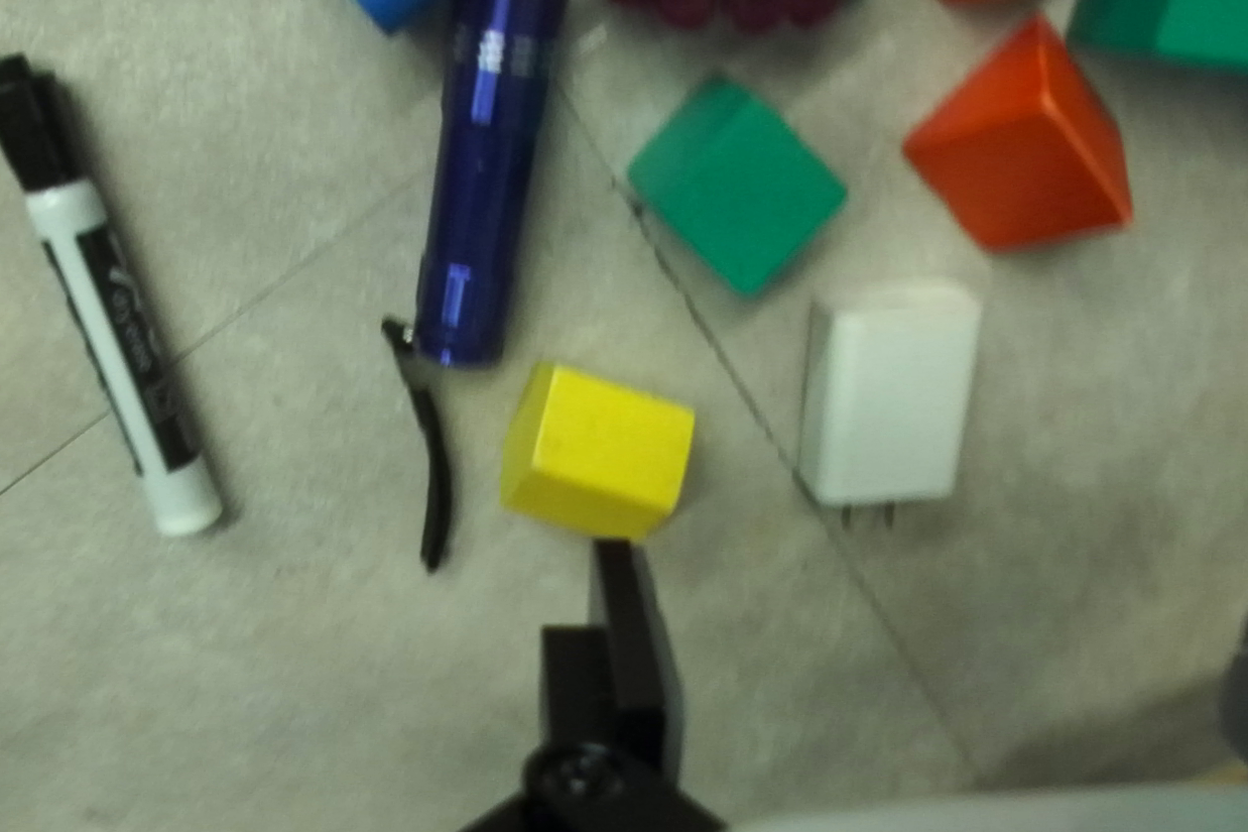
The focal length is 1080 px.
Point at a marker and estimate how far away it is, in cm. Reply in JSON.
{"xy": [118, 355], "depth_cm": 26.9}
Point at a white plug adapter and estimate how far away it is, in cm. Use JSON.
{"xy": [892, 394], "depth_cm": 28.3}
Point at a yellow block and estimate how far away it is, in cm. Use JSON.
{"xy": [596, 452], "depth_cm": 27.2}
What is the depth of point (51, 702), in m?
0.341
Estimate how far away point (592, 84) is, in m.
0.262
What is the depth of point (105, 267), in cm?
26.0
